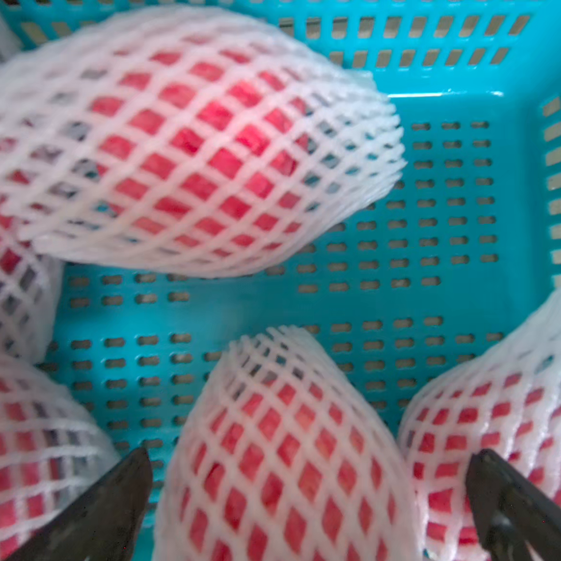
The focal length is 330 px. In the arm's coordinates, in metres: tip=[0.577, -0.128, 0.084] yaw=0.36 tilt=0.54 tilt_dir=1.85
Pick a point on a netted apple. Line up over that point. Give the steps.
Netted apple: at (281, 506)
Going straight down, the gripper lands at: (312, 469)
Offset right in the image ~ -0.009 m
Offset up in the image ~ 0.000 m
Image right, in the arm's axes = (cos(yaw), sin(yaw)) = (cos(0.36), sin(0.36)) = (0.936, 0.352)
Image up, in the arm's axes = (-sin(yaw), cos(yaw)) = (-0.352, 0.936)
Move = offset right * image right + offset up * image up = -0.009 * (0.936, 0.352) + 0.000 * (-0.352, 0.936) = (-0.008, -0.003) m
Target = tip + move = (0.577, -0.128) + (-0.008, -0.003) = (0.569, -0.131) m
Length of the move = sqrt((-0.008)**2 + (-0.003)**2) = 0.009 m
Already lined up (within 0.02 m)? 0.009 < 0.02, so yes
